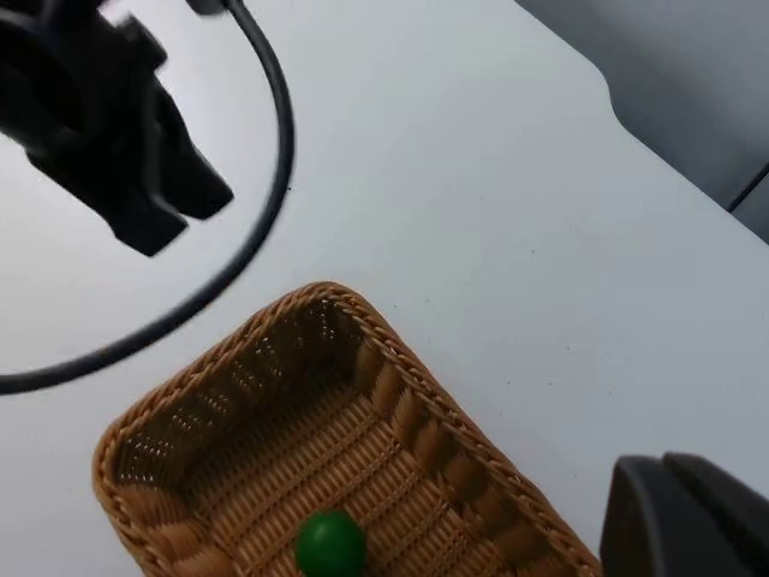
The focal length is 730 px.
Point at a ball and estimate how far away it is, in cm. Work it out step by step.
Position in the image: (331, 545)
Opposite edges: (294, 543), (365, 543)
Span in the image = 365 - 294 = 71 px
True span ~ 4.2 cm
Depth = focal length * true span / span in the image = 730 * 4.2 / 71 = 43.2 cm
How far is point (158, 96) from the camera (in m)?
0.296
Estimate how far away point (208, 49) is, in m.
0.613
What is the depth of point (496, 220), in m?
0.566
